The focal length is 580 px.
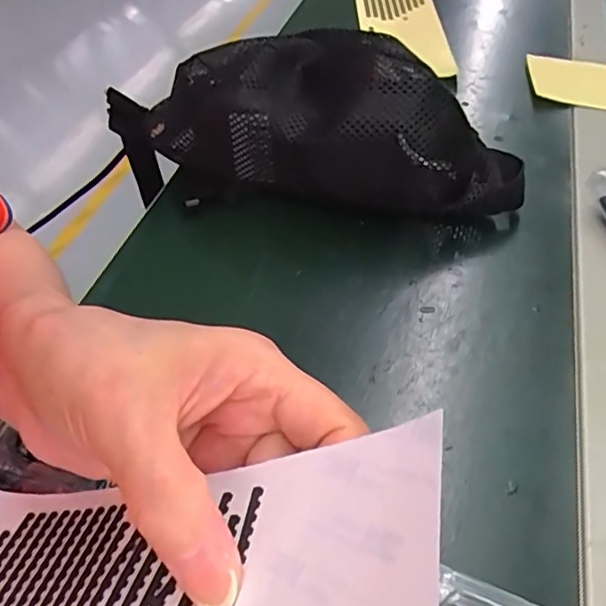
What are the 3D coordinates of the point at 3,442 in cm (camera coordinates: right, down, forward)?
(-13.4, 6.3, 26.0)

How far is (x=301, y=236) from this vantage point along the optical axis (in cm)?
41.9

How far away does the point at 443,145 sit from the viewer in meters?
0.400

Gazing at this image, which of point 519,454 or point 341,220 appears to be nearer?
point 519,454

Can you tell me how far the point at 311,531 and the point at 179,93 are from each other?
14.22 inches

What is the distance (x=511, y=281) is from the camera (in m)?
0.375

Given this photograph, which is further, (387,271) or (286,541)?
(387,271)

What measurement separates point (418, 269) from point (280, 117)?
0.145 metres

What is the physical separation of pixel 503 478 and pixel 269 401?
165 mm

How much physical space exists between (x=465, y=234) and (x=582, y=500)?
199mm

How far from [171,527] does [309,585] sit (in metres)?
0.038

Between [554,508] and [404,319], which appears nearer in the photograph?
[554,508]

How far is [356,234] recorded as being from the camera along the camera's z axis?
0.412 m

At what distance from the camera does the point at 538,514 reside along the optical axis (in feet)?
0.901

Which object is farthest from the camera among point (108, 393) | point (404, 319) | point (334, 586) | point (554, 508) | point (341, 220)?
point (341, 220)

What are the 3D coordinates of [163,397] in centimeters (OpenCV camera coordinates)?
(-4.1, 2.8, 16.9)

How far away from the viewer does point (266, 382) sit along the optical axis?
7.00 inches

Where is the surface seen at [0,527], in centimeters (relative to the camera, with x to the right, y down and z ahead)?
(-11.4, 8.4, 21.8)

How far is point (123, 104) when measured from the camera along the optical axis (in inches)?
17.02

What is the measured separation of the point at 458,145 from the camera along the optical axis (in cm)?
39.2

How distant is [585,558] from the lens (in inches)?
10.24

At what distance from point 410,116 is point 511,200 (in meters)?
0.092

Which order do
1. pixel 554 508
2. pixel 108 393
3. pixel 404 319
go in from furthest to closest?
1. pixel 404 319
2. pixel 554 508
3. pixel 108 393
